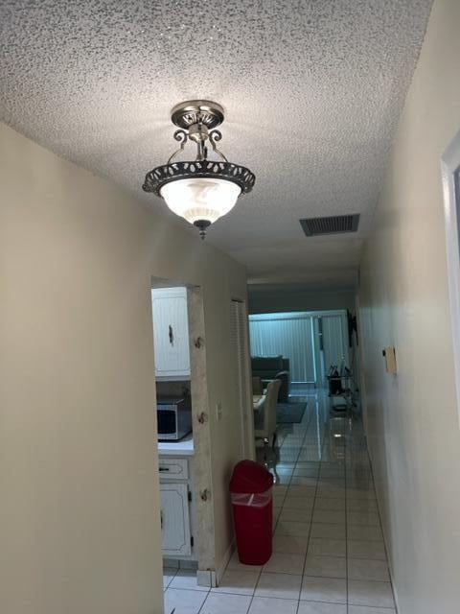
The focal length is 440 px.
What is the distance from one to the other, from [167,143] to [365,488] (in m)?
4.23

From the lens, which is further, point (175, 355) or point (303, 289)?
point (303, 289)

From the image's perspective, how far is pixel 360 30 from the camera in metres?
0.98

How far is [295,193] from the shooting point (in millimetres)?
2186

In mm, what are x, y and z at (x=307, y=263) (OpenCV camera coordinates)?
(811, -458, 4598)

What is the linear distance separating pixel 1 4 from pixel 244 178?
2.25 feet

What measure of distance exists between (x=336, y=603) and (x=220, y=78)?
298cm

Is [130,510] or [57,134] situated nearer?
[57,134]

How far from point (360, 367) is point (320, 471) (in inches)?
63.7

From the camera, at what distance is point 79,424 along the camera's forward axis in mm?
1574

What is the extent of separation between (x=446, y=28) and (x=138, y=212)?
158cm

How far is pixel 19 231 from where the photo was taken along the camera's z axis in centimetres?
135

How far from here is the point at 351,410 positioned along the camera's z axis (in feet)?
28.3

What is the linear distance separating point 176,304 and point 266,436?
10.2 feet

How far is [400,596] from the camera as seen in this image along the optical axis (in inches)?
94.1

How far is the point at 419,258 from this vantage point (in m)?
1.22

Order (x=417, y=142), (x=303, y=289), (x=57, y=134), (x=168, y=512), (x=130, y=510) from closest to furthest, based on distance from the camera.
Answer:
(x=417, y=142) < (x=57, y=134) < (x=130, y=510) < (x=168, y=512) < (x=303, y=289)

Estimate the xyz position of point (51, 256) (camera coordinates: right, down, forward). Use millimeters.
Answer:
(-609, -171, 1490)

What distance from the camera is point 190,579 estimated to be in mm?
3074

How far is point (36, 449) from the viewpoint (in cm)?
136

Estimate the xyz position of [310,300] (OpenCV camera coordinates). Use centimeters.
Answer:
(194, -15, 1059)

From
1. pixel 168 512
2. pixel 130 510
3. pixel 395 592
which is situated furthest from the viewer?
pixel 168 512
